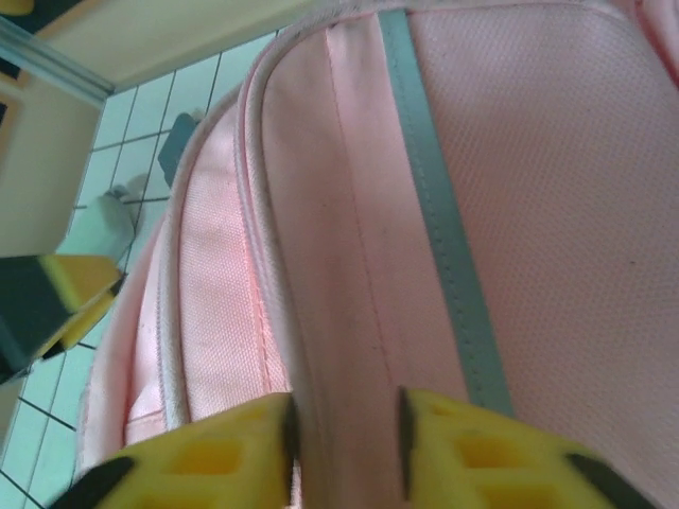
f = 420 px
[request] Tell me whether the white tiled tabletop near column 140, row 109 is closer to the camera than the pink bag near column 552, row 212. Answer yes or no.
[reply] No.
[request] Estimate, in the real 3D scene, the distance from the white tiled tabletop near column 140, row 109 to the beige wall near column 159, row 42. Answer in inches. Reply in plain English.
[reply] Approximately 4.0 inches.
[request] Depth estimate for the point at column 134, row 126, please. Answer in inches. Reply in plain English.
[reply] Its depth is about 24.7 inches.
